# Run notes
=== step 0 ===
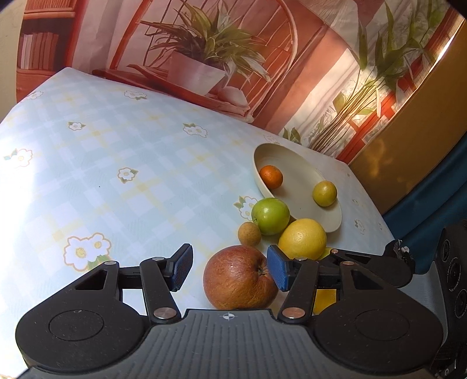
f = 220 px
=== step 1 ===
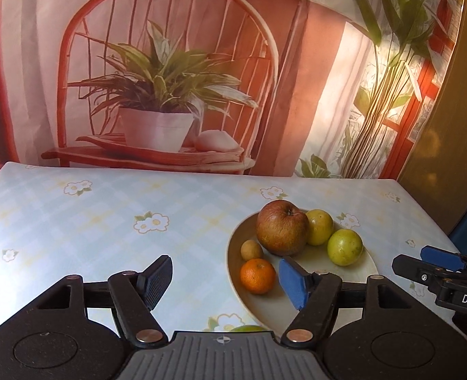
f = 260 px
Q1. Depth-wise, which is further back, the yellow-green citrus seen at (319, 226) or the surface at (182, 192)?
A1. the surface at (182, 192)

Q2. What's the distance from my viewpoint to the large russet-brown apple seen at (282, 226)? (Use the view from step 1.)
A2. about 0.273 m

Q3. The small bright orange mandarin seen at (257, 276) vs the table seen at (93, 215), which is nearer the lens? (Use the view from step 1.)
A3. the small bright orange mandarin

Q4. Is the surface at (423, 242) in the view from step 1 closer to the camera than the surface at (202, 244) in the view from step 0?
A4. no

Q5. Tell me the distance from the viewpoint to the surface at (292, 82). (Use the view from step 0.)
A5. about 0.525 m

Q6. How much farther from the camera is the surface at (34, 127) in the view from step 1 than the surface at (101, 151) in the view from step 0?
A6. 0.157 m

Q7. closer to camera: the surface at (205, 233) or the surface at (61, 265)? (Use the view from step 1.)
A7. the surface at (61, 265)

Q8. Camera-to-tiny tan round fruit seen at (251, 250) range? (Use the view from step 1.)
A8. about 0.270 m

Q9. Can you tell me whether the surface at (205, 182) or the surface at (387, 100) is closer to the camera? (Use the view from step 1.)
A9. the surface at (205, 182)

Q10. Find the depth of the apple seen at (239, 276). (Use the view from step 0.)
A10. about 0.149 m

